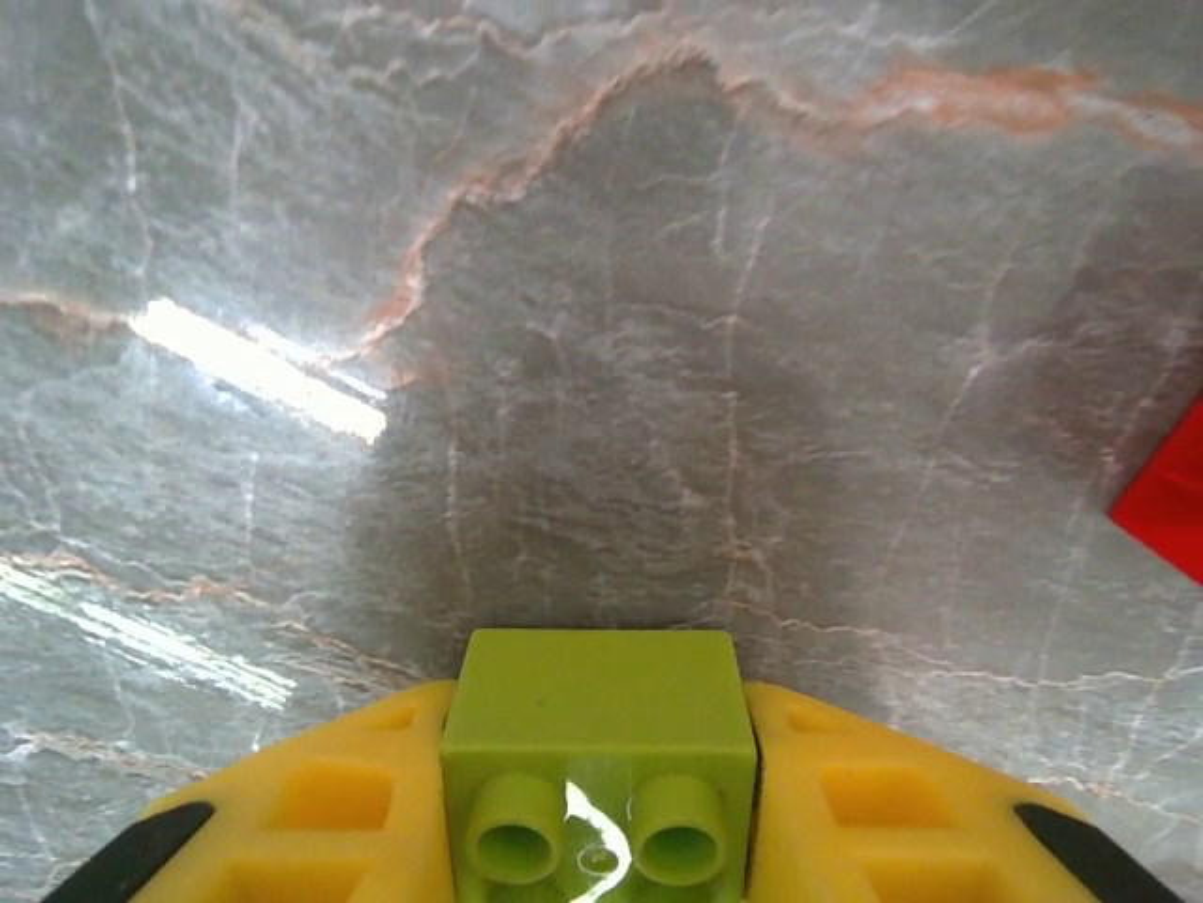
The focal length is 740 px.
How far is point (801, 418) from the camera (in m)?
0.08
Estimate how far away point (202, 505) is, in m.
0.09
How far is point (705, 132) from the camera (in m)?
0.07
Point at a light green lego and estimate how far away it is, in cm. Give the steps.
Position in the image: (598, 747)
Edges: (442, 766), (756, 766)
Apparent span = 756 - 442 = 314 px
Physical span ≈ 3.0 cm
Depth = focal length * physical span / apparent span = 740 * 3.0 / 314 = 7.1 cm
